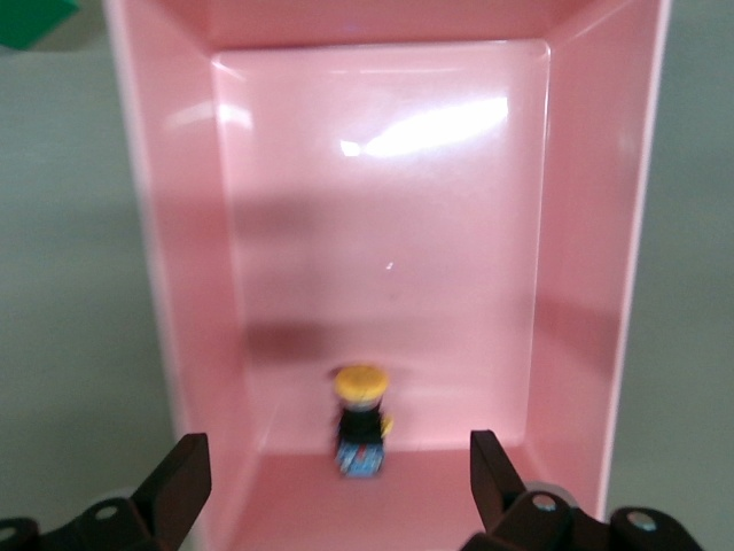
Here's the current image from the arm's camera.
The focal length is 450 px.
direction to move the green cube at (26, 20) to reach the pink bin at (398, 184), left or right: right
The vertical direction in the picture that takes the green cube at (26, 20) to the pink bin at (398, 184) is down.
